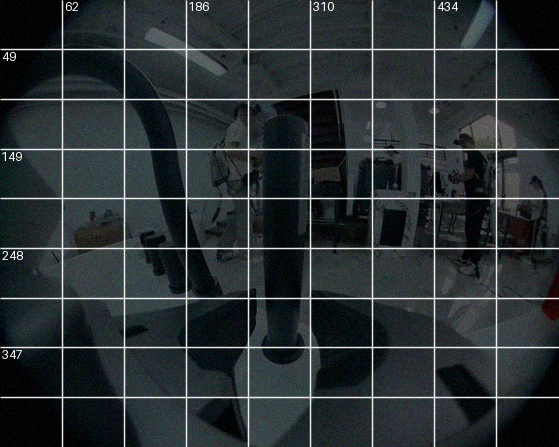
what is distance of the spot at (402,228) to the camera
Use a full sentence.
The estimated depth of the spot at (402,228) from the camera is 1.32 m.
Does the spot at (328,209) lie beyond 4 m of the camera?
no
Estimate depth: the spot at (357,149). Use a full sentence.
The spot at (357,149) has a depth from the camera of 2.63 m.
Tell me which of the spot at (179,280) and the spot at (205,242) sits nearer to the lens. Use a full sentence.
The spot at (179,280) and the spot at (205,242) differ in depth, and the closer of them is the spot at (179,280).
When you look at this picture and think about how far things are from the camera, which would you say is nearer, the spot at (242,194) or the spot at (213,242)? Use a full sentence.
Between the spot at (242,194) and the spot at (213,242), the one that comes first in depth is the spot at (242,194).
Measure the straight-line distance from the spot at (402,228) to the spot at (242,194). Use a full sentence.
Measured in 3D, the distance from the spot at (402,228) to the spot at (242,194) is 1.96 m.
